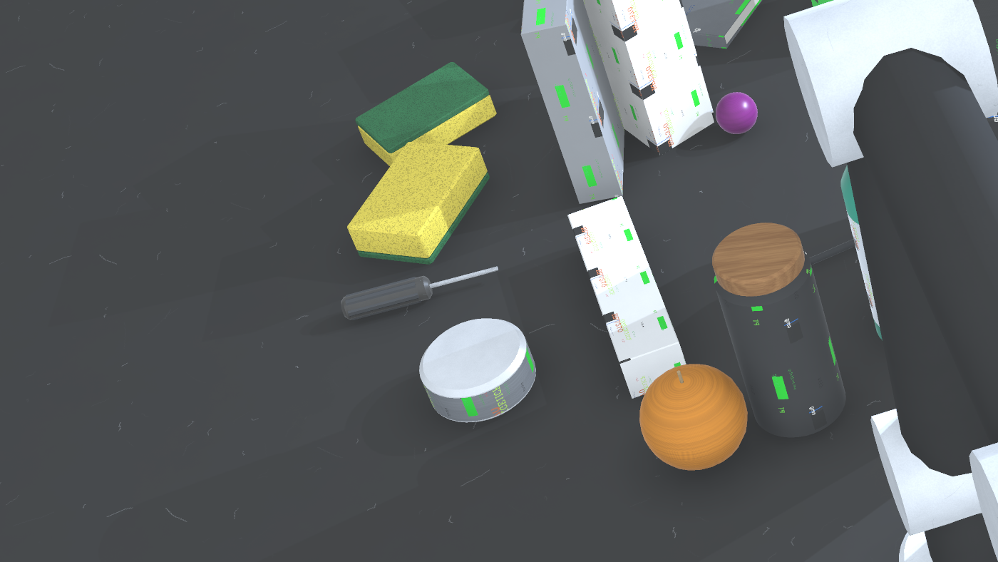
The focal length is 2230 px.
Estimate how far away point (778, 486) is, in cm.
154.6
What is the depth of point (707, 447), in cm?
153.8
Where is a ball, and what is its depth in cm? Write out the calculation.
Location: (736, 113)
Opposite edges: (716, 113), (757, 113)
Size in pixels = 757 − 716 = 41 px
True size ≈ 3.4 cm
Distance from the camera = focal length × true size ÷ size in pixels = 2230 × 3.4 ÷ 41 = 184.9 cm
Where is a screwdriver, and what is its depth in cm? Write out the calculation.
Location: (395, 295)
Opposite edges: (342, 309), (497, 268)
Size in pixels = √((497 − 342)² + (309 − 268)²) = 160 px
True size ≈ 13.0 cm
Distance from the camera = focal length × true size ÷ size in pixels = 2230 × 13.0 ÷ 160 = 181.2 cm
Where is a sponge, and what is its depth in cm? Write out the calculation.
Location: (418, 202)
Opposite edges: (379, 258), (459, 146)
Size in pixels = √((459 − 379)² + (258 − 146)²) = 138 px
True size ≈ 12.0 cm
Distance from the camera = focal length × true size ÷ size in pixels = 2230 × 12.0 ÷ 138 = 193.9 cm
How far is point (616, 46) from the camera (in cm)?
181.1
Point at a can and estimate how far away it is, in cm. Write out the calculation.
Location: (477, 370)
Opposite edges: (426, 390), (529, 349)
Size in pixels = √((529 − 426)² + (390 − 349)²) = 111 px
True size ≈ 8.3 cm
Distance from the camera = focal length × true size ÷ size in pixels = 2230 × 8.3 ÷ 111 = 166.7 cm
